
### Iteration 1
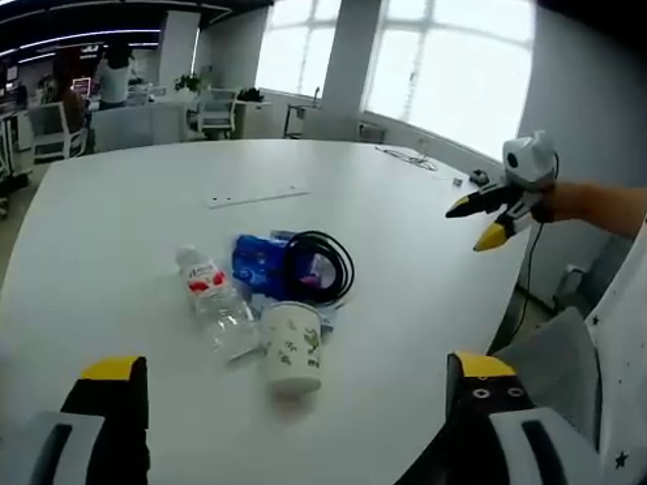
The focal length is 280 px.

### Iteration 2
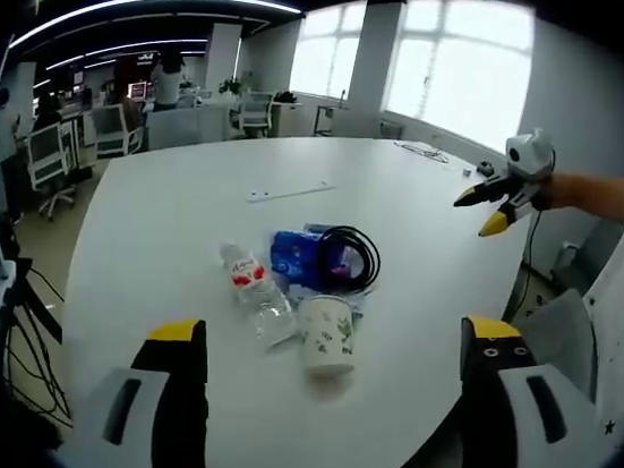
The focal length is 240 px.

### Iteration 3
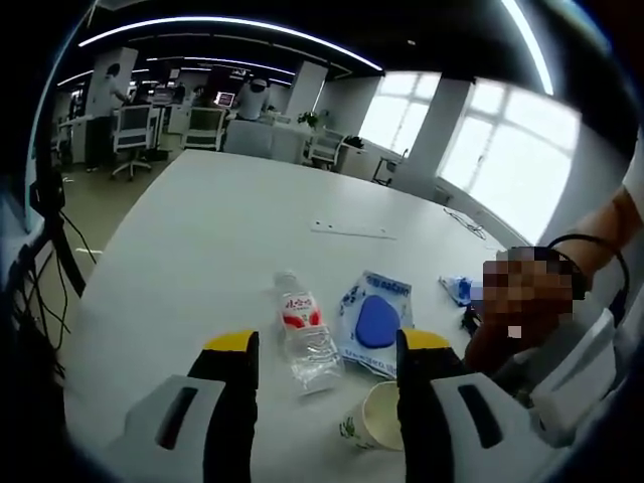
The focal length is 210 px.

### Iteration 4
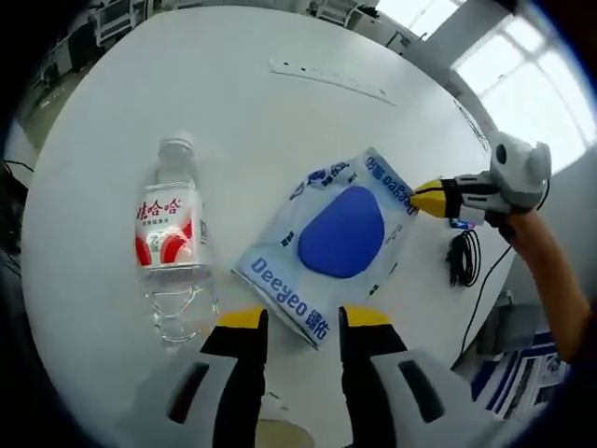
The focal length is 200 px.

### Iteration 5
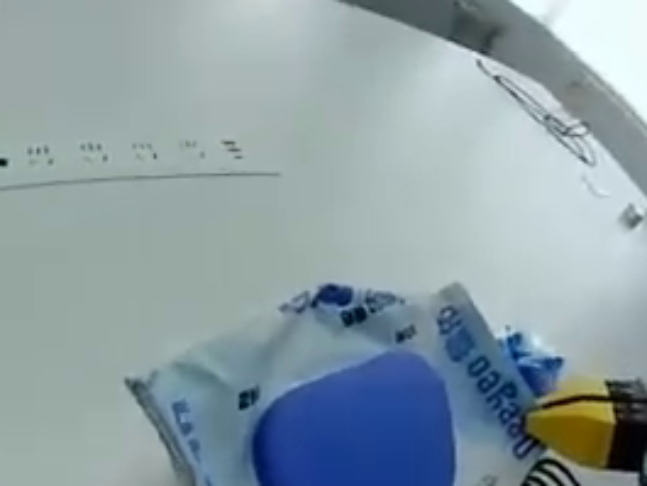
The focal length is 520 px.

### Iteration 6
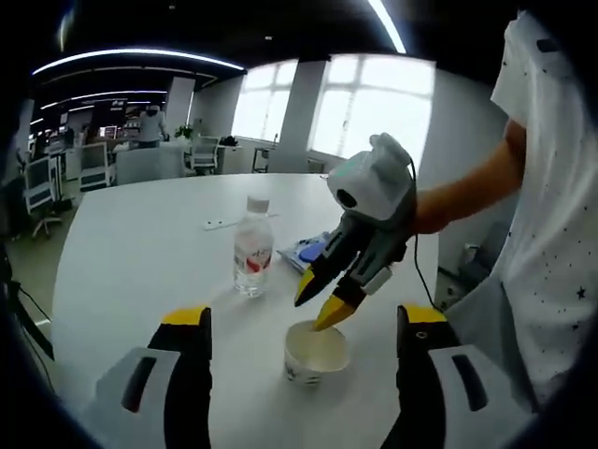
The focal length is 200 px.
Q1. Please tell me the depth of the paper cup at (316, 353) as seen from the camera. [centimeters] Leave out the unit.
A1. 19

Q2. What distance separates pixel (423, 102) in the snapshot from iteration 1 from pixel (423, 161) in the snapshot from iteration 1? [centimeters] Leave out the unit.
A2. 111

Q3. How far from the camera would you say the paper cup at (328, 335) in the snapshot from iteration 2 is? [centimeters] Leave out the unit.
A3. 23

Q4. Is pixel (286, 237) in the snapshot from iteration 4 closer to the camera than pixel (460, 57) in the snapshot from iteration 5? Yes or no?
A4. yes

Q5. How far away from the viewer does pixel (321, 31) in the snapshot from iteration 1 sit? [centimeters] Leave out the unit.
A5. 293

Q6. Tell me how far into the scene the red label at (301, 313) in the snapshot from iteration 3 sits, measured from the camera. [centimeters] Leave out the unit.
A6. 23

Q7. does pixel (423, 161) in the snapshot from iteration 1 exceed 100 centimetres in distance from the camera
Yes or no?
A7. yes

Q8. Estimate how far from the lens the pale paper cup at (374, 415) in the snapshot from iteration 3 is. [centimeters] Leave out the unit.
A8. 15

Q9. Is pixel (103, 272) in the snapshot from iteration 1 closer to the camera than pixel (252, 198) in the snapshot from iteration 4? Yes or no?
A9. no

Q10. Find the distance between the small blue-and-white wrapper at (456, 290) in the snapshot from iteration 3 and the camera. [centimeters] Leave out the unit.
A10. 47

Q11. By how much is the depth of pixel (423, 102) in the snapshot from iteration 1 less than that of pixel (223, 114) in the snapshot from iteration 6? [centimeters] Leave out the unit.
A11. 191

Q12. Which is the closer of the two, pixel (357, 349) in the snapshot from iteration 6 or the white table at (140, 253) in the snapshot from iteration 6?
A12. pixel (357, 349) in the snapshot from iteration 6

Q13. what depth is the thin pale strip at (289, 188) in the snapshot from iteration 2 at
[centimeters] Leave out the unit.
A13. 65

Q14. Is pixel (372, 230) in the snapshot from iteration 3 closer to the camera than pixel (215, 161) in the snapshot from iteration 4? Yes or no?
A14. no

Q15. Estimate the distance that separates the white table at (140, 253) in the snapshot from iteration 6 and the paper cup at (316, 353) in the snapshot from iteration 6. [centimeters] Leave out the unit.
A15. 40

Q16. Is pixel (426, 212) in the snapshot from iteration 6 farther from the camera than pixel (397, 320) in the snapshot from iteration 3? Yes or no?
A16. no

